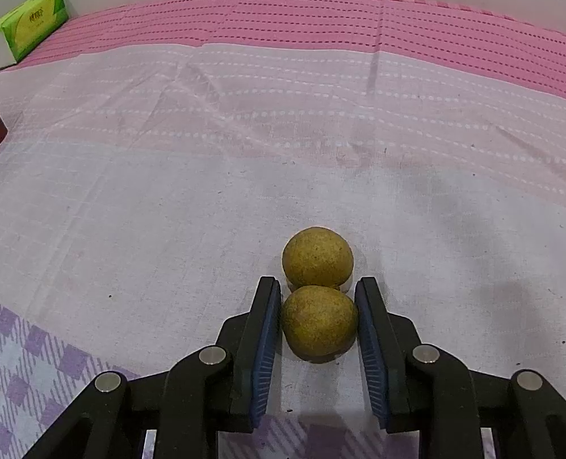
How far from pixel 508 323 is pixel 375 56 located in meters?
0.20

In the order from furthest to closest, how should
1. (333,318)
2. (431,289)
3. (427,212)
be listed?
(427,212) → (431,289) → (333,318)

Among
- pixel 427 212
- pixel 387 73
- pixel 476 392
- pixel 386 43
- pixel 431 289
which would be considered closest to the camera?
pixel 476 392

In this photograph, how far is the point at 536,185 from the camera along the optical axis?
148mm

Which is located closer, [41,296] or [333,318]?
[333,318]

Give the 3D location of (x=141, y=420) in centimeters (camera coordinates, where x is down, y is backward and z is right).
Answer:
(4.6, -7.0, -3.5)

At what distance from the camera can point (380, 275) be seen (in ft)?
0.43

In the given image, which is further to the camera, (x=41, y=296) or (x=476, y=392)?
(x=41, y=296)

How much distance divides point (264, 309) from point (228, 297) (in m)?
0.03

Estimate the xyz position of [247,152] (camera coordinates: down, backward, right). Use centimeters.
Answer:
(-4.0, -17.7, -1.9)

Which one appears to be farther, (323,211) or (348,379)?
(323,211)

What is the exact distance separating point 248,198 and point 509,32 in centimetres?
31.7

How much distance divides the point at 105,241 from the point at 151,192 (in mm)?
34

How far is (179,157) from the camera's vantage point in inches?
7.07

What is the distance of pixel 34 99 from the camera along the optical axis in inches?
9.80

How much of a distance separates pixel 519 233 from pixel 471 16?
0.28 meters

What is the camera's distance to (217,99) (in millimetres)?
208

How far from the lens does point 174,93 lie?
0.714ft

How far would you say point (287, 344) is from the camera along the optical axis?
120 millimetres

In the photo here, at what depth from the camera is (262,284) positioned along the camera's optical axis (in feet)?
0.38

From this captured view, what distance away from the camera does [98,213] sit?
162 mm

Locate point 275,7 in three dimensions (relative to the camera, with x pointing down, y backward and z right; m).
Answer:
(-0.219, -0.297, -0.012)

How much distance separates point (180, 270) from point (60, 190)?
102mm
